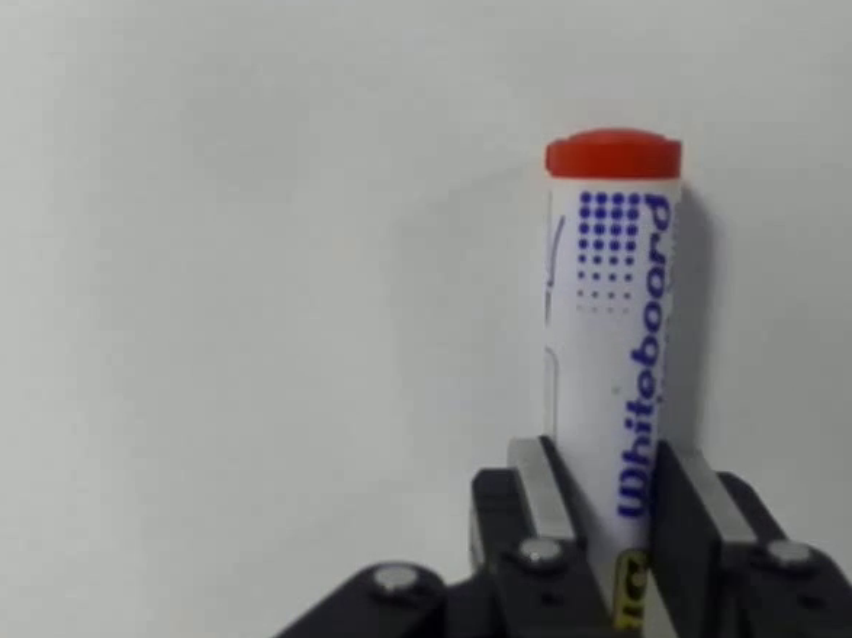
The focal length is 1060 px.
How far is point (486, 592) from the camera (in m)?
0.13
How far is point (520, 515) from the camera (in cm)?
15.2
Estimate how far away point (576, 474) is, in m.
0.17
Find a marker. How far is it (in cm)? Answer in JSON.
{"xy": [616, 168], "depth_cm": 15.4}
